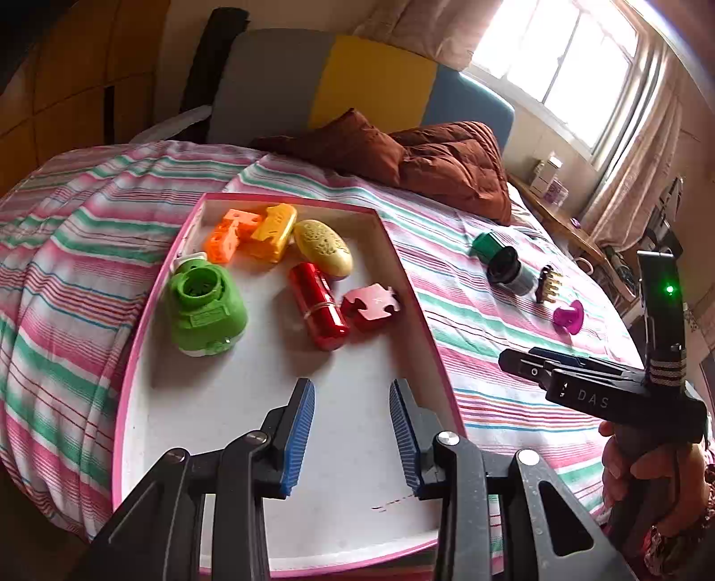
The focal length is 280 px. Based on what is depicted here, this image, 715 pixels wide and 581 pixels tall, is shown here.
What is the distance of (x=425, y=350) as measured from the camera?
0.188 metres

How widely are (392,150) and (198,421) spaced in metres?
0.461

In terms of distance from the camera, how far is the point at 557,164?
2.740ft

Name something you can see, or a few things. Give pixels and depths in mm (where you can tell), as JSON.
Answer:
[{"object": "pink-rimmed white tray", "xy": [342, 402], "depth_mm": 168}, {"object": "wooden side table", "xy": [563, 219]}, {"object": "red cylinder", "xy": [317, 305], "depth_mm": 182}, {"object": "green round gadget", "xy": [203, 308], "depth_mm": 141}, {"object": "grey-yellow-blue headboard", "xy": [371, 80], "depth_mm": 686}]

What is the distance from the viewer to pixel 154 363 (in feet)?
0.465

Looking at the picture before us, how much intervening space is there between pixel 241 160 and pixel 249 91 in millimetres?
655

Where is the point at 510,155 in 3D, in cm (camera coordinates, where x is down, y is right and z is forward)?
(-81.6, 82.8, 108.5)

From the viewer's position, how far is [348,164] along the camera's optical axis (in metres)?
0.403

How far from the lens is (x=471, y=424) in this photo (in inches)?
7.18

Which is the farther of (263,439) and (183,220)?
(183,220)

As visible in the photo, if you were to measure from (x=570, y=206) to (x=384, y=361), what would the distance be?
1854 mm

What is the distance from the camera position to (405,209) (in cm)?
39.2

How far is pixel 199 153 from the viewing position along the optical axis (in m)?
0.364

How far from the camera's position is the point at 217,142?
0.798 m

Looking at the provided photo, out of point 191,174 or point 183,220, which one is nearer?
point 183,220

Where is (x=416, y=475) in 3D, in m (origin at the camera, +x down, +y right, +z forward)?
(0.047, 0.019, 0.067)

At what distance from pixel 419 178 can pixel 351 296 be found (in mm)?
327

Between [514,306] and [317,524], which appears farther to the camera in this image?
[514,306]
